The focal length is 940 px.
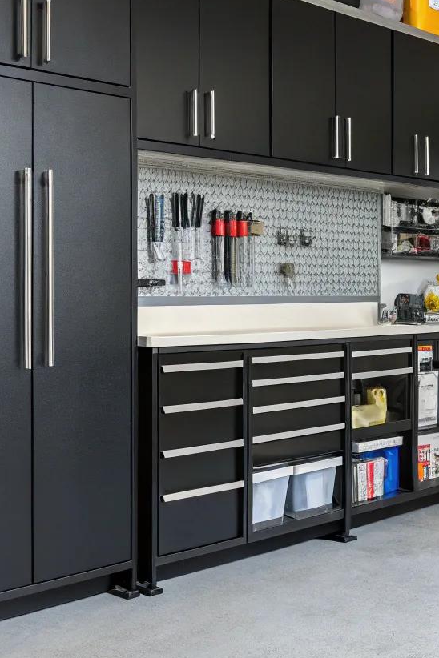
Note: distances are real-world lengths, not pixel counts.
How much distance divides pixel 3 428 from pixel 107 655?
76cm

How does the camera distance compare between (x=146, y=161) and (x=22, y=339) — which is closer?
(x=22, y=339)

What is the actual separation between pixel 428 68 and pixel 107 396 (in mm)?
2795

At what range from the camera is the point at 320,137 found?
14.5 ft

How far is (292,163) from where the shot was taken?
429 centimetres

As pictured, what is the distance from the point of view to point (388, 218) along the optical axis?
17.6 feet

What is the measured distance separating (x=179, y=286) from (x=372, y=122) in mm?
1355

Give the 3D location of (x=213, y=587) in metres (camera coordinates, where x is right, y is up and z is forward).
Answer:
(-0.02, -0.95, 3.57)

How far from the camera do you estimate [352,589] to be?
355cm

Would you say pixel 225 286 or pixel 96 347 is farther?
pixel 225 286

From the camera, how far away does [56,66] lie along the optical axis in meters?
3.15

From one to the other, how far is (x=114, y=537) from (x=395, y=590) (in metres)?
1.04

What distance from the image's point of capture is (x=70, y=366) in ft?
10.6

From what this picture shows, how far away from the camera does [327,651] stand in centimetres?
294

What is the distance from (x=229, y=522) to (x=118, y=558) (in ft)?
1.73

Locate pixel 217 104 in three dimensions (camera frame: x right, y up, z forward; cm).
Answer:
(-1, 95, 394)

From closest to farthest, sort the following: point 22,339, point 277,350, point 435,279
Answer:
point 22,339, point 277,350, point 435,279

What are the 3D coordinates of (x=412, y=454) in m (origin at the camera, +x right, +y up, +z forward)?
(0.93, -0.60, 4.64)

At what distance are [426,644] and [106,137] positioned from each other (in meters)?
1.97

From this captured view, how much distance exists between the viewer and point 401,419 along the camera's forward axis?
4614 mm

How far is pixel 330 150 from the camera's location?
14.6 feet

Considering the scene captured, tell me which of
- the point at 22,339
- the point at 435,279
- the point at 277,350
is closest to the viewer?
the point at 22,339

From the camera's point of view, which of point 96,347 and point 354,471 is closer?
point 96,347
